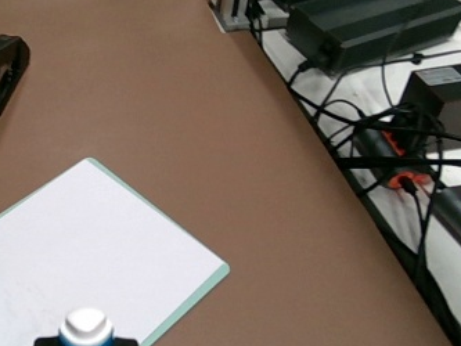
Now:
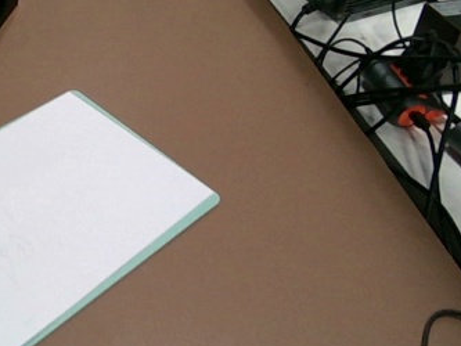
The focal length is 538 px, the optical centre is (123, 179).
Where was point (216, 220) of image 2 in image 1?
[227, 290]
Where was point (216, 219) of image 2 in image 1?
[227, 289]
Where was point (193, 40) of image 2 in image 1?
[197, 101]
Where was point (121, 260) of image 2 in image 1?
[144, 333]
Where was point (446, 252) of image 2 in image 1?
[432, 318]
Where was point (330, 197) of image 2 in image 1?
[328, 264]
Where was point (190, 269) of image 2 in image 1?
[206, 340]
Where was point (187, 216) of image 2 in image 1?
[201, 287]
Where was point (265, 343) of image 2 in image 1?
out of view
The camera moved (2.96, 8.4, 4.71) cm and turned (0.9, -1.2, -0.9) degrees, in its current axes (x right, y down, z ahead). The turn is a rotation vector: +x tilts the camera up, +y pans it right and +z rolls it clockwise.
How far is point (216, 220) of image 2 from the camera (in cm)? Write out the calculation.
In image 1: (227, 290)
Lens distortion: small
Corrected for the turn = (227, 290) rotated by (-0.9, 1.2, 0.9) degrees = (237, 301)
Shift in y = 301 - 220 = 81 px
Pixels from centre = 301 - 179 = 122 px
Depth = (focal length * move down - pixels from centre * move ahead) / shift = (538 * 8.4 - 122 * 4.71) / 81 = (4519.2 - 574.62) / 81 = 3944.58 / 81 = 48.7 cm
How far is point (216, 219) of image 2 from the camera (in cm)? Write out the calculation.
In image 1: (227, 289)
Lens distortion: small
Corrected for the turn = (227, 289) rotated by (-0.9, 1.2, 0.9) degrees = (237, 300)
Shift in y = 300 - 219 = 81 px
Pixels from centre = 300 - 179 = 121 px
Depth = (focal length * move down - pixels from centre * move ahead) / shift = (538 * 8.4 - 121 * 4.71) / 81 = (4519.2 - 569.91) / 81 = 3949.29 / 81 = 48.8 cm
